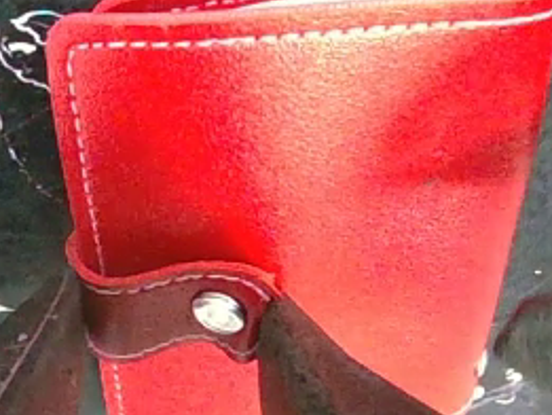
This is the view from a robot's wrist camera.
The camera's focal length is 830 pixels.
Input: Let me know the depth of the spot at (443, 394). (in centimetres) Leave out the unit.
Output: 17
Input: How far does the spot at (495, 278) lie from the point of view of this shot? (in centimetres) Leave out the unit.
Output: 15
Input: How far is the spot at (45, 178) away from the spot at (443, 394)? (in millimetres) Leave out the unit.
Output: 89
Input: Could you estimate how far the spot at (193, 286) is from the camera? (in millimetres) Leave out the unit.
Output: 135
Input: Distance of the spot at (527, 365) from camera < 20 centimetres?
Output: yes
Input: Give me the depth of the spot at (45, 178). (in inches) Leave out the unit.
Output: 6
